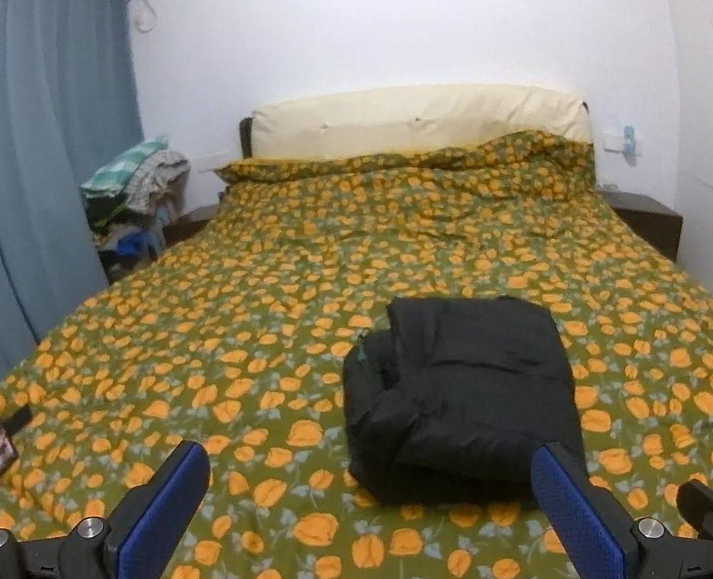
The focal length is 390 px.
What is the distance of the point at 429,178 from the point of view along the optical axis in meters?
1.46

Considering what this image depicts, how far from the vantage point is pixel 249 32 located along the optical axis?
5.386 feet

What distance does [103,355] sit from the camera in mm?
726

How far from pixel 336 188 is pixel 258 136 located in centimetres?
59.4

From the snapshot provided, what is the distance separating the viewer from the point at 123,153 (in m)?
1.88

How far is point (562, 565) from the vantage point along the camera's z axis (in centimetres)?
26.6

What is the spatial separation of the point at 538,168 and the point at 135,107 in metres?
2.25

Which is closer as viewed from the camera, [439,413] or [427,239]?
[439,413]

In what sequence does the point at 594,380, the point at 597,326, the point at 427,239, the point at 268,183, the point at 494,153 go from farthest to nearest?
the point at 268,183
the point at 494,153
the point at 427,239
the point at 597,326
the point at 594,380

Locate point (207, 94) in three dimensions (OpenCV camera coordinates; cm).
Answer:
(-82.4, -110.8, 183.7)

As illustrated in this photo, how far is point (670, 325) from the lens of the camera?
568 mm

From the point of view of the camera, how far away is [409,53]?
5.141ft

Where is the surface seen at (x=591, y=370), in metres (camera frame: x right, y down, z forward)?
(0.376, 0.120, 0.522)

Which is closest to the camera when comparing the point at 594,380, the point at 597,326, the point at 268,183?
the point at 594,380

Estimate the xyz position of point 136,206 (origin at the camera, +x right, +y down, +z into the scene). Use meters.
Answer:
(-1.173, -0.473, 1.791)

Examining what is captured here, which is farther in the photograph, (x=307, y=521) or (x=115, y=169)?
(x=115, y=169)

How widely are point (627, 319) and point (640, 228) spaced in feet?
3.53

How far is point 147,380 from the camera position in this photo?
0.62 meters

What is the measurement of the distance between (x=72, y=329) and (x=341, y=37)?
167.3cm

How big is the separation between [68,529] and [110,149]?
212.2 cm

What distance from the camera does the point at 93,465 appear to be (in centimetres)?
42.8

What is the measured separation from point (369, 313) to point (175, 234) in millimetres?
1574

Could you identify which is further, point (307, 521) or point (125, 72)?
point (125, 72)
